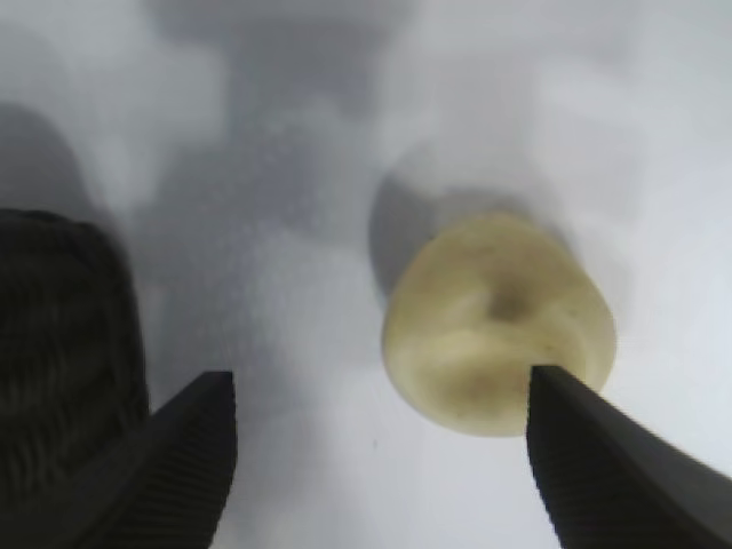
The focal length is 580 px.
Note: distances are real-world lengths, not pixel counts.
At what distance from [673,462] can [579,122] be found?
0.412 feet

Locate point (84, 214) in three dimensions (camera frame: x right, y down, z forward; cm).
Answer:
(-11.9, -2.0, 24.6)

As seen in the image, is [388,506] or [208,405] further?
[388,506]

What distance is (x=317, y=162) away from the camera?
0.212 metres

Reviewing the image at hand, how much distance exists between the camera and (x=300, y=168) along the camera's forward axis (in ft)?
0.703

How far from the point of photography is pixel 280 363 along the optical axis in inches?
9.07

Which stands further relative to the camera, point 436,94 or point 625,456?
point 436,94

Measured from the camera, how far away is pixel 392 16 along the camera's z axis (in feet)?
0.642

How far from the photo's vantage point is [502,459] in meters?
0.215

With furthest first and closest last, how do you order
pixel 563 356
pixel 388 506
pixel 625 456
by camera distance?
pixel 388 506, pixel 563 356, pixel 625 456

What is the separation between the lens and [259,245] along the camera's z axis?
223 millimetres

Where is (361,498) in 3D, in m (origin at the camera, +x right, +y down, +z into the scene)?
(-0.003, 0.093, 0.231)

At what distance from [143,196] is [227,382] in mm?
146

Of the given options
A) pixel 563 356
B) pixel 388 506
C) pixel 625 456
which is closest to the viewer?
pixel 625 456

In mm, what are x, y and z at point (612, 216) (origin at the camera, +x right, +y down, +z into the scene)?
(75, -14, 183)

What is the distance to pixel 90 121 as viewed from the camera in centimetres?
24.0

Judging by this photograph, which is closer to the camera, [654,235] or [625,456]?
[625,456]

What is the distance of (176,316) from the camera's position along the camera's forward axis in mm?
239

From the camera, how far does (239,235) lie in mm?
225

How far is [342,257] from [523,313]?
0.245 feet

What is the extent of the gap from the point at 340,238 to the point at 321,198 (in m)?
0.016

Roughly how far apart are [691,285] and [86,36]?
0.770 ft

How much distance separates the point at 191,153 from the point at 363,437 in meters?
0.128
